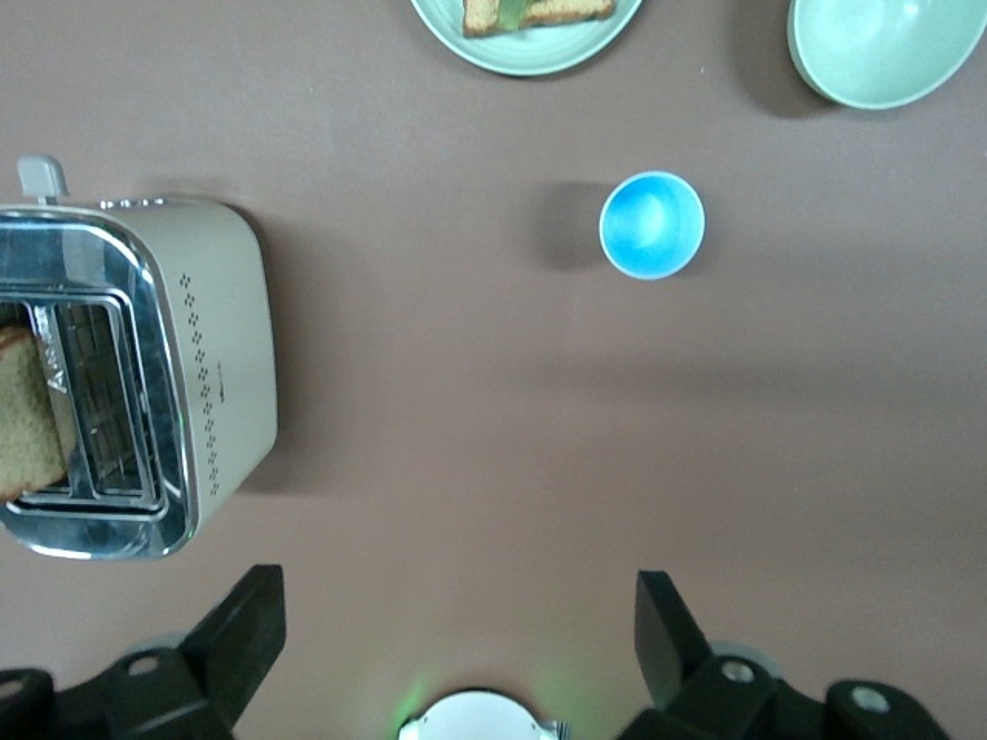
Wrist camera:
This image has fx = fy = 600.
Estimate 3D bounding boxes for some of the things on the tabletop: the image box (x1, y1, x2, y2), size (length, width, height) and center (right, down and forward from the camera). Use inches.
blue cup: [600, 171, 705, 281]; [3.0, 2.9, 2.6]; [5.0, -4.7, 19.2] in

